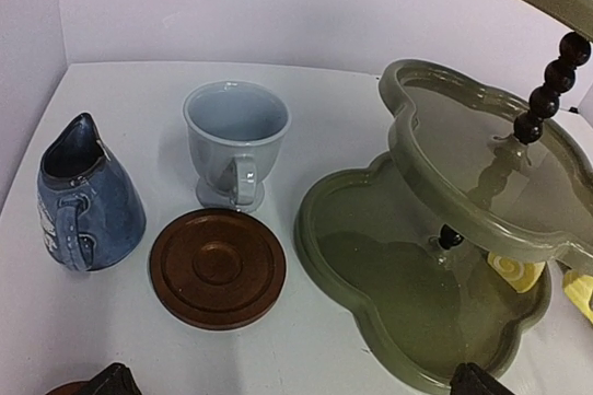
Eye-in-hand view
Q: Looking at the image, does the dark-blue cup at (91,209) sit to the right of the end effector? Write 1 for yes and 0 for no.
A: 0
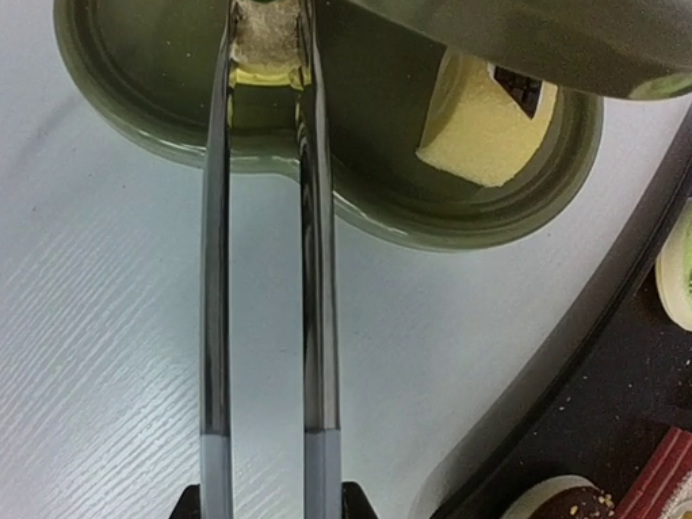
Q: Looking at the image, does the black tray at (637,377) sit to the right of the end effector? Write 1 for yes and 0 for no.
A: 1
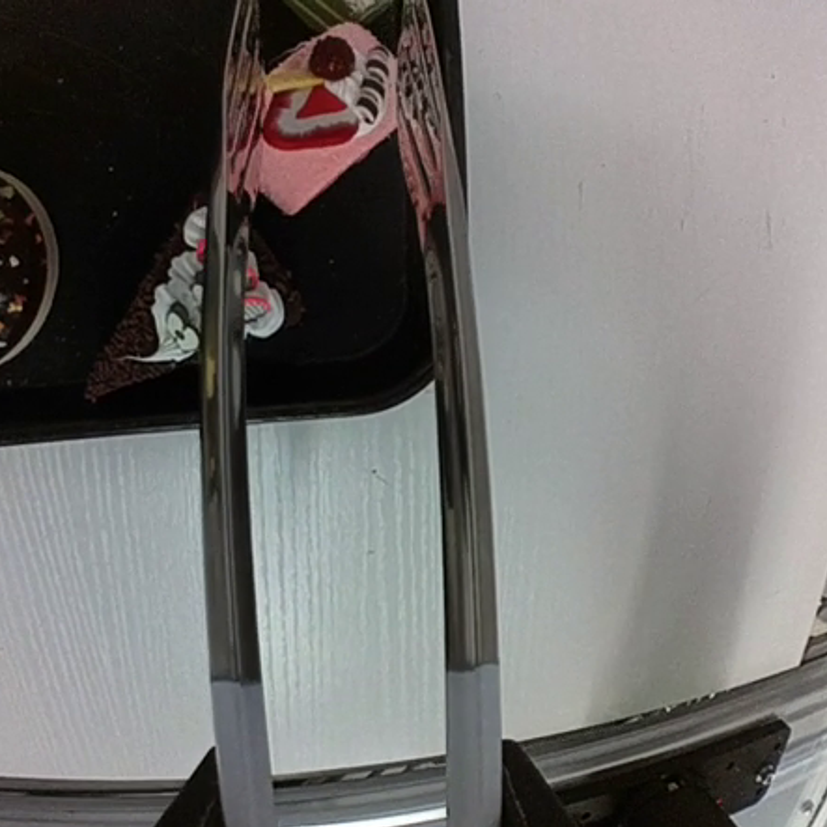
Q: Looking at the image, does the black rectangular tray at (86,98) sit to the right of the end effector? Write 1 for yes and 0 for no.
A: 0
